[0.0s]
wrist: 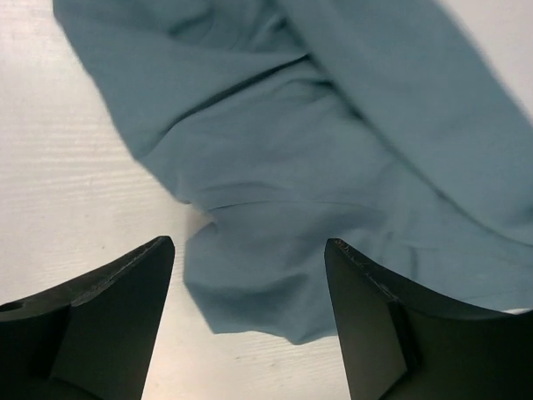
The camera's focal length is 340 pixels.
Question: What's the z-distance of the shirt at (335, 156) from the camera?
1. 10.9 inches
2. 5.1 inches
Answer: 1

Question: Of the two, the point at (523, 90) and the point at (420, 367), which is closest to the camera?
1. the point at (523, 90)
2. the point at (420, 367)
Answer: 2

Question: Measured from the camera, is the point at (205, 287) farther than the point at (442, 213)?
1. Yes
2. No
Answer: 2

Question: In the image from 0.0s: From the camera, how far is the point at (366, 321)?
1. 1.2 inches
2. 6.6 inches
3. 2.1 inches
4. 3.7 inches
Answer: 4

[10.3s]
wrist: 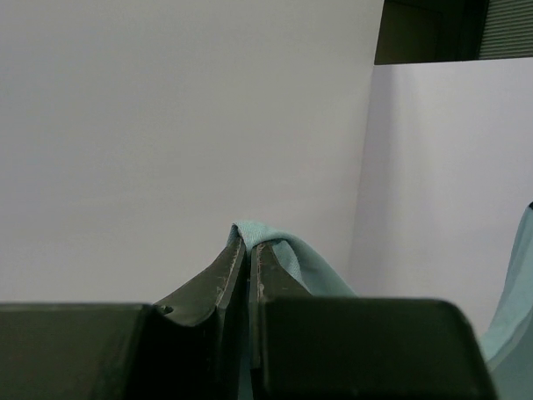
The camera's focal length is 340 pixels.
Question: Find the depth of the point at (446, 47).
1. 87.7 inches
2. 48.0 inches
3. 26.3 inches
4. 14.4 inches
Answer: 1

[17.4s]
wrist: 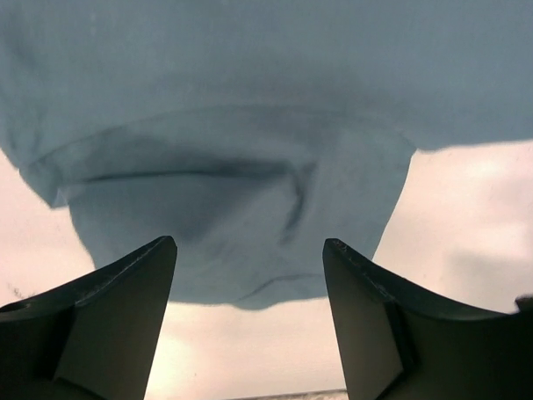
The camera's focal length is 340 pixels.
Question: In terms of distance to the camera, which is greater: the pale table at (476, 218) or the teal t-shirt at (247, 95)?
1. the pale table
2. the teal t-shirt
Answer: 1

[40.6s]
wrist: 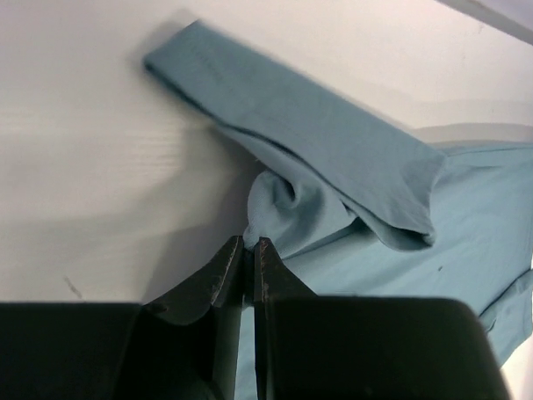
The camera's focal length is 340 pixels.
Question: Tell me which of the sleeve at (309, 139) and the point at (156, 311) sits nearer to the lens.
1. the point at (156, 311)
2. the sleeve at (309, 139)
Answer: 1

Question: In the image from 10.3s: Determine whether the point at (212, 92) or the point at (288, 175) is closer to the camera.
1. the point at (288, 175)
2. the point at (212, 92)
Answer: 2

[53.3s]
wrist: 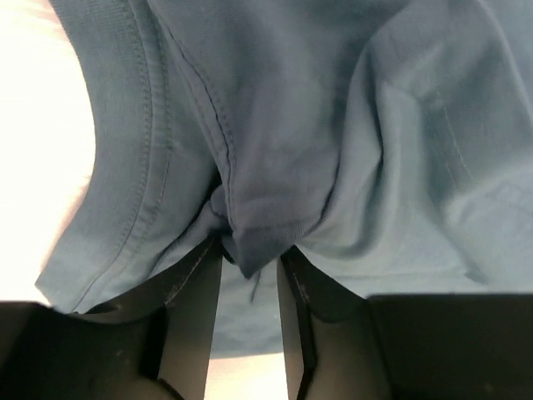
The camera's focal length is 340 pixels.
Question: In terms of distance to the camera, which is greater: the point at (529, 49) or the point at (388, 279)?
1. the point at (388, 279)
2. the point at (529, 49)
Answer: 1

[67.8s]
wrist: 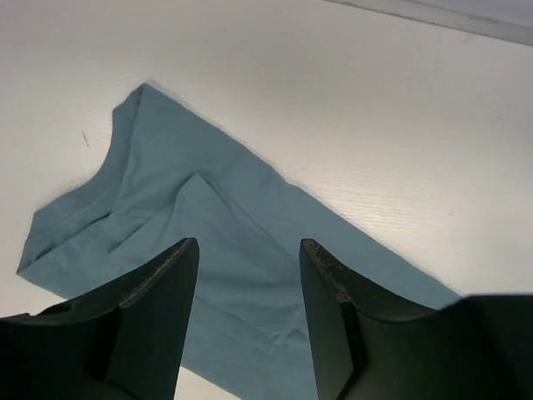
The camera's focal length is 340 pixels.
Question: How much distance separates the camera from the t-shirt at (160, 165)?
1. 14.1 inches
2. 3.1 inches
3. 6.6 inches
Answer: 1

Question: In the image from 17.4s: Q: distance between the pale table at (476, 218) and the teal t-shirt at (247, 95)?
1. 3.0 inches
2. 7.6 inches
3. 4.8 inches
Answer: 2

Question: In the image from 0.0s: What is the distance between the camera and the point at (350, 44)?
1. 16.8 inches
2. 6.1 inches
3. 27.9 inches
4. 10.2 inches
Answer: 4

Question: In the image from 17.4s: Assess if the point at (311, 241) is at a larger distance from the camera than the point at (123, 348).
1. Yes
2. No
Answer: 1

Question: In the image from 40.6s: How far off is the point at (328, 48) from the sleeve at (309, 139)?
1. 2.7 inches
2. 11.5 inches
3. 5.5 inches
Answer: 1

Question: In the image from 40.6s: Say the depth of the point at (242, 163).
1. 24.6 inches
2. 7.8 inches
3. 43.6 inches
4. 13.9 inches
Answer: 2

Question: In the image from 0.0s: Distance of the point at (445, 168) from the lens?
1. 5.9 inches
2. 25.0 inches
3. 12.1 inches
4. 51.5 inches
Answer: 3

